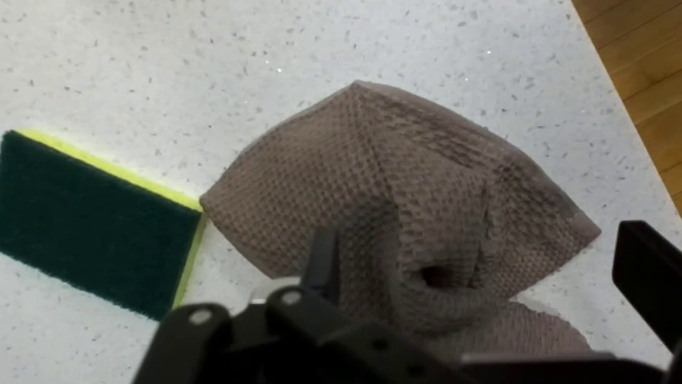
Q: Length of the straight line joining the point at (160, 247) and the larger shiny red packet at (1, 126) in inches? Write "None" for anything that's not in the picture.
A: None
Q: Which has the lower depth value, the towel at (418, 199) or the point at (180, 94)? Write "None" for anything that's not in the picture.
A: the towel at (418, 199)
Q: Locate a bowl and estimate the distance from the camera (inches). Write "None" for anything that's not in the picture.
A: None
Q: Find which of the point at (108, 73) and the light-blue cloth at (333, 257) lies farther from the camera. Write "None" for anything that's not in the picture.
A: None
